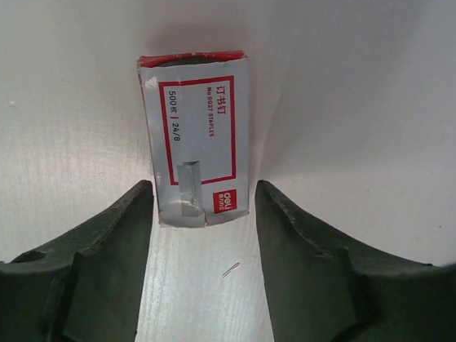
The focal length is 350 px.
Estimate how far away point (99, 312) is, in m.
0.07
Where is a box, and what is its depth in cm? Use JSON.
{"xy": [196, 86], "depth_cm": 12.0}
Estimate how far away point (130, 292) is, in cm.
10.1
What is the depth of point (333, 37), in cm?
12.9
